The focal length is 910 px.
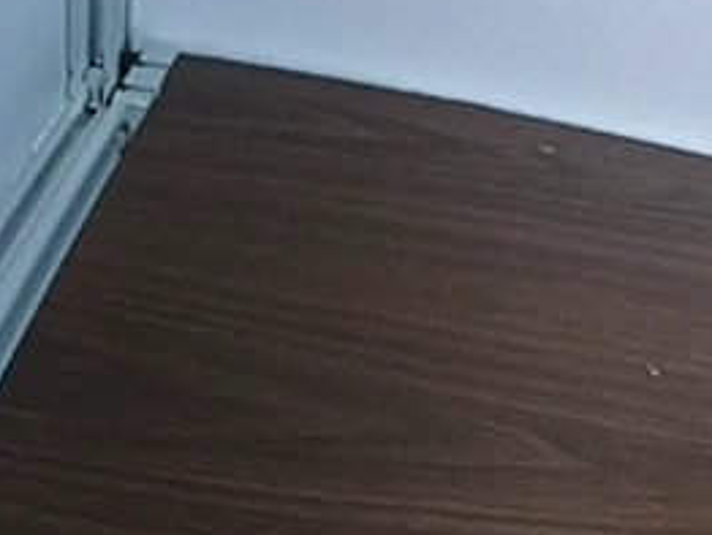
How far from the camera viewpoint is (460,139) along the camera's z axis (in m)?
0.457

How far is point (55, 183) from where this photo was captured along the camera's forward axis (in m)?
0.383

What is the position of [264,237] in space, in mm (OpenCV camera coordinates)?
(-37, -12, 372)

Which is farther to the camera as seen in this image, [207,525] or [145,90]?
[145,90]

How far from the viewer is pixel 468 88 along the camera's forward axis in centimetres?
52.1

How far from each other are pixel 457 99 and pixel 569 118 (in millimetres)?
77

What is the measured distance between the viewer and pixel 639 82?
1.659ft

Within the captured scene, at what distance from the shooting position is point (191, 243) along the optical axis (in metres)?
0.360

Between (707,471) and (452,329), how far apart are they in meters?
0.110

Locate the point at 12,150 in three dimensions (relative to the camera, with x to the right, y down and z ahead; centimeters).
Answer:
(-15.7, -5.3, 39.5)

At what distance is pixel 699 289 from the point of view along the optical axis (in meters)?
0.394

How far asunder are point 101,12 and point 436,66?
193 millimetres

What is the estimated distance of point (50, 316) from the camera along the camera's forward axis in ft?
1.037

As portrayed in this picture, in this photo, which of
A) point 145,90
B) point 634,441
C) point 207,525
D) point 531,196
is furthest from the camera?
point 145,90

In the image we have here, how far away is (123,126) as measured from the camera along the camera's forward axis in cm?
43.2

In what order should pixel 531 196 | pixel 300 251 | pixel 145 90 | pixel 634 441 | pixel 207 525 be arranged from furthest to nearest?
pixel 145 90 > pixel 531 196 > pixel 300 251 > pixel 634 441 > pixel 207 525

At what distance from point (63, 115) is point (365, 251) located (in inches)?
6.93

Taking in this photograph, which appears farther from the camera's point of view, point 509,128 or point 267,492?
point 509,128

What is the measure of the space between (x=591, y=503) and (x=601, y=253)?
143mm

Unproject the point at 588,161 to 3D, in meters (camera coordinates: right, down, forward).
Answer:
(0.121, -0.054, 0.463)

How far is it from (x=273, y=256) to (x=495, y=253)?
0.096m

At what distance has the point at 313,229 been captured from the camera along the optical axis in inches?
14.99

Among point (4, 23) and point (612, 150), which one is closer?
point (4, 23)
